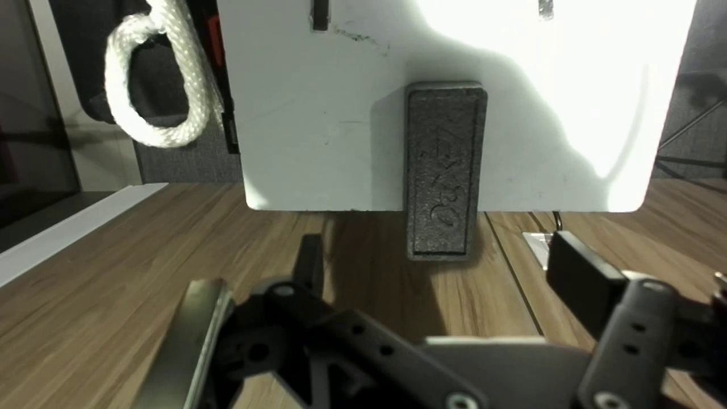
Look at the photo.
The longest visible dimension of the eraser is 4.9 inches.
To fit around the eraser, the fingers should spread 2.0 inches.
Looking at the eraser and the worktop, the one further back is the worktop.
